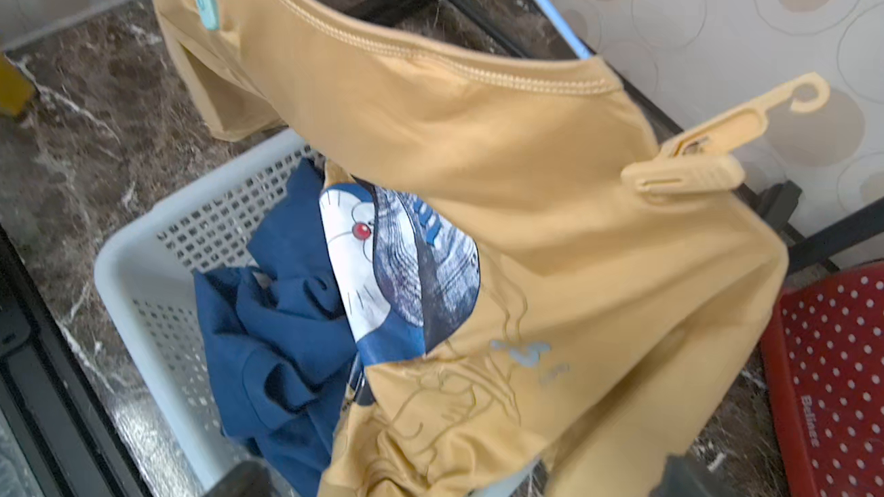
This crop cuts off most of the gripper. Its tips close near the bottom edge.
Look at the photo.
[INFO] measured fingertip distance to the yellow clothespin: 14 centimetres
